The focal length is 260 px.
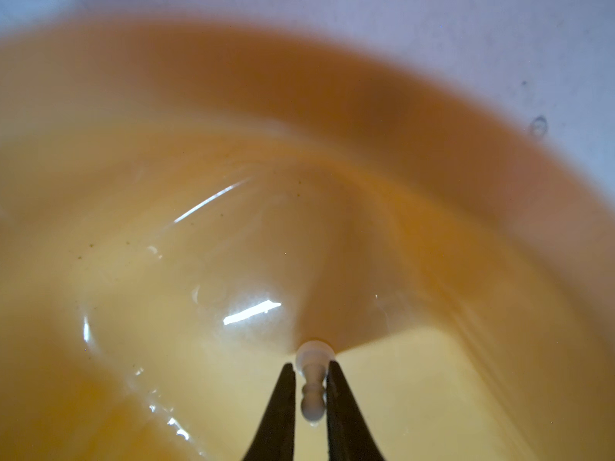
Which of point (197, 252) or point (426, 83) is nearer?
point (426, 83)

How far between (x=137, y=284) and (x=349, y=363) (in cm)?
8.7

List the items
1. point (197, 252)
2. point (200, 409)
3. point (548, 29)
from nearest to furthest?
point (548, 29)
point (197, 252)
point (200, 409)

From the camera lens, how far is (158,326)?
10.5cm

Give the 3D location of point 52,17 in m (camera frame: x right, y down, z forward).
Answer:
(-0.072, -0.056, 0.073)

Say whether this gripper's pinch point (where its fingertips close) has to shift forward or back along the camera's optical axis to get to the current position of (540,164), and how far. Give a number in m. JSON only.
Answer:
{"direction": "back", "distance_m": 0.023}

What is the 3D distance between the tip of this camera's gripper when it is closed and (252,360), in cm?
2.5

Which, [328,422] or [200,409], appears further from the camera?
[200,409]

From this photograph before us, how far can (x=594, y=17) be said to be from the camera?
61mm

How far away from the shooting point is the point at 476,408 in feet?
0.345

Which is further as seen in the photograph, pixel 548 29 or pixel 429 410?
pixel 429 410

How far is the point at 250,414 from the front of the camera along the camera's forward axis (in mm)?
119

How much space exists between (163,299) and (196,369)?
3.5cm

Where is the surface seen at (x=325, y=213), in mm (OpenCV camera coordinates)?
(6, -5, 82)

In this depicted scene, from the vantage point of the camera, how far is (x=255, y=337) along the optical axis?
0.103m

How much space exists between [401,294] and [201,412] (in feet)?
0.348

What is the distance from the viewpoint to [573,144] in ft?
0.229

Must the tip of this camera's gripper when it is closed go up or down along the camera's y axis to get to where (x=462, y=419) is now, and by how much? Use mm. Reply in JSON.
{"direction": "down", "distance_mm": 24}

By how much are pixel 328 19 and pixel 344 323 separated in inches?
3.54

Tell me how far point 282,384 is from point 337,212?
0.174 ft

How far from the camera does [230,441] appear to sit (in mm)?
128

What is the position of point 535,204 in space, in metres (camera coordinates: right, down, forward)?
(0.067, -0.007, 0.076)

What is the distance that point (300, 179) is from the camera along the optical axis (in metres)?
0.078

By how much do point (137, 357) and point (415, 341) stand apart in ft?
0.380

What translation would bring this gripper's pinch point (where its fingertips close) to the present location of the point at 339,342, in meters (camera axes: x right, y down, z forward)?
(0.013, -0.010, 0.005)

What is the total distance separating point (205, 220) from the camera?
8.7cm

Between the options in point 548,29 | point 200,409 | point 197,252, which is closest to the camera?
point 548,29
